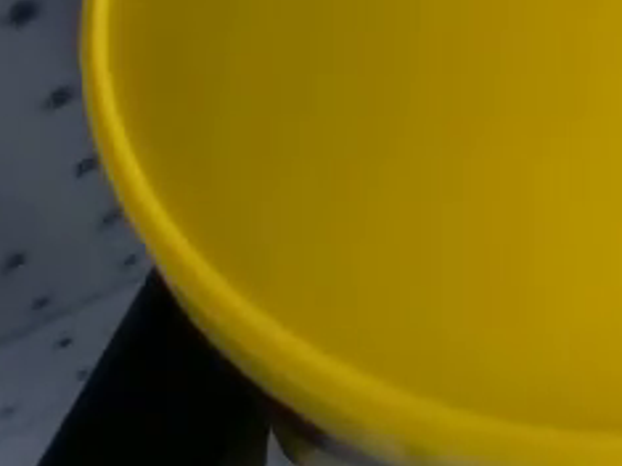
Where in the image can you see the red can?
(559,91)

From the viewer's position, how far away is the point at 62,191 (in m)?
0.244

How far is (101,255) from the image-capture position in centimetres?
27.3

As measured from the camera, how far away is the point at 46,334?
0.922 feet

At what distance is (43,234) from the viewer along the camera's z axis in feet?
0.830

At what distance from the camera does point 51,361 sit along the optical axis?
0.949 feet

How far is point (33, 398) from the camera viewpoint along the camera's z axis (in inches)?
11.57
